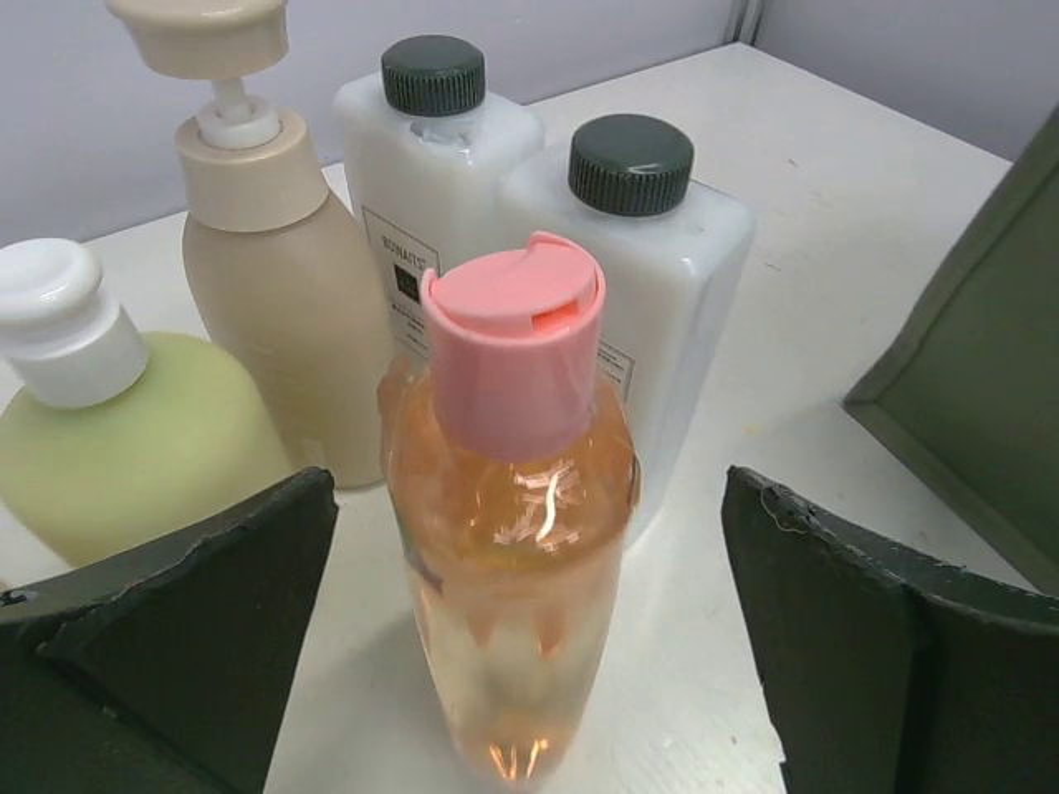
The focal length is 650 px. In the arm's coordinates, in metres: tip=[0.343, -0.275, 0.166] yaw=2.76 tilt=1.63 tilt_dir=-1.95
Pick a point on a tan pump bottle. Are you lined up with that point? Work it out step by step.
Tan pump bottle: pixel (273, 282)
Spot straight below the gripper: (530, 482)
Offset right in the picture: about -0.091 m
Offset up in the picture: about 0.094 m
Picture right, in the arm's axes = (cos(yaw), sin(yaw)) = (cos(2.76), sin(2.76)) = (-0.928, 0.372)
Picture up, in the arm's axes = (-sin(yaw), cos(yaw)) = (-0.372, -0.928)
Move = offset right * picture right + offset up * picture up = -0.091 * (-0.928, 0.372) + 0.094 * (-0.372, -0.928) = (0.049, -0.121) m
Goal = tip + move = (0.343, -0.275) + (0.049, -0.121) = (0.392, -0.396) m
Distance to move = sqrt(0.049^2 + (-0.121)^2) = 0.131 m
Lined up (within 0.02 m)? 0.131 >= 0.02, so no
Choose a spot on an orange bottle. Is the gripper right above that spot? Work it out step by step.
Orange bottle: pixel (513, 546)
Spot straight below the gripper: (530, 482)
Offset right in the picture: about -0.004 m
Offset up in the picture: about -0.027 m
Picture right, in the arm's axes = (cos(yaw), sin(yaw)) = (cos(2.76), sin(2.76)) = (-0.928, 0.372)
Picture up, in the arm's axes = (-sin(yaw), cos(yaw)) = (-0.372, -0.928)
Move = offset right * picture right + offset up * picture up = -0.004 * (-0.928, 0.372) + (-0.027) * (-0.372, -0.928) = (0.014, 0.024) m
Goal = tip + move = (0.343, -0.275) + (0.014, 0.024) = (0.357, -0.251) m
Distance to move = sqrt(0.014^2 + 0.024^2) = 0.028 m
Lined up (within 0.02 m)? 0.028 >= 0.02, so no
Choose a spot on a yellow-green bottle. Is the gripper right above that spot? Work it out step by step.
Yellow-green bottle: pixel (116, 447)
Spot straight below the gripper: (530, 482)
Offset right in the picture: about -0.114 m
Offset up in the picture: about 0.021 m
Picture right, in the arm's axes = (cos(yaw), sin(yaw)) = (cos(2.76), sin(2.76)) = (-0.928, 0.372)
Picture up, in the arm's axes = (-sin(yaw), cos(yaw)) = (-0.372, -0.928)
Move = offset right * picture right + offset up * picture up = -0.114 * (-0.928, 0.372) + 0.021 * (-0.372, -0.928) = (0.098, -0.062) m
Goal = tip + move = (0.343, -0.275) + (0.098, -0.062) = (0.441, -0.337) m
Distance to move = sqrt(0.098^2 + (-0.062)^2) = 0.116 m
Lined up (within 0.02 m)? 0.116 >= 0.02, so no
